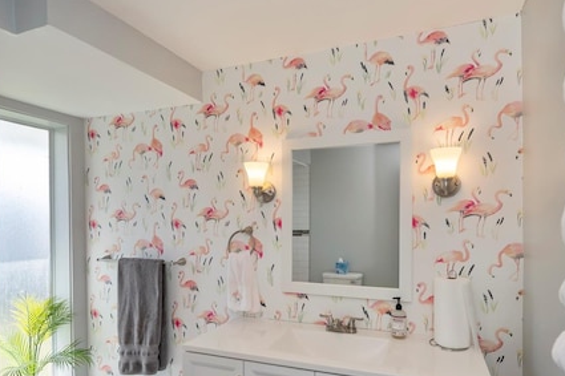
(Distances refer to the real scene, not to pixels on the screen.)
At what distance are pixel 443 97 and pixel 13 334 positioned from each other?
2.94 m

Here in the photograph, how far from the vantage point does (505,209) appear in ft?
5.38

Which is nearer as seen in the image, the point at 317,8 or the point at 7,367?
the point at 317,8

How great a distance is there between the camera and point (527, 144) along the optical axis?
1.56 meters

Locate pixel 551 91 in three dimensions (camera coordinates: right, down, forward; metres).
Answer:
(0.98, -0.35, 1.26)

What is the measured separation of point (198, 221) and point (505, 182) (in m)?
1.81

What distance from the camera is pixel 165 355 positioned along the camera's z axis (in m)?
2.31

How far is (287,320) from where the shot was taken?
2027 millimetres

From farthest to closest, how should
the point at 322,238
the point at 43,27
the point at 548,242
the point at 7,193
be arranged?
the point at 7,193
the point at 322,238
the point at 43,27
the point at 548,242

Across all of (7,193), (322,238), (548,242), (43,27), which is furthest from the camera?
(7,193)

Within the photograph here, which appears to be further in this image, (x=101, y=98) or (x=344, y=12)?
(x=101, y=98)

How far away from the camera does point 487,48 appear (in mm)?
1744

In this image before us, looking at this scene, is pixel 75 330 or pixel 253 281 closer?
pixel 253 281

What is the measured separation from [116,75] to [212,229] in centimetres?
102

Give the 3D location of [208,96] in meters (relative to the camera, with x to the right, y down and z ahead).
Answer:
(-0.48, -0.59, 2.40)

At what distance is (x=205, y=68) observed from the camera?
2.38 meters

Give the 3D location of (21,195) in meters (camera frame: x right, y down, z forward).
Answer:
(-1.74, 0.07, 2.46)

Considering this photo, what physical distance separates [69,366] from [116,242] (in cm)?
96

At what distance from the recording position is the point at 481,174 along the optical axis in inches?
66.9

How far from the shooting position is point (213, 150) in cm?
235

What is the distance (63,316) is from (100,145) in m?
1.26

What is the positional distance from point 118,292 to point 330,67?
2.02m

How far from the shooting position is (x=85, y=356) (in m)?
2.49
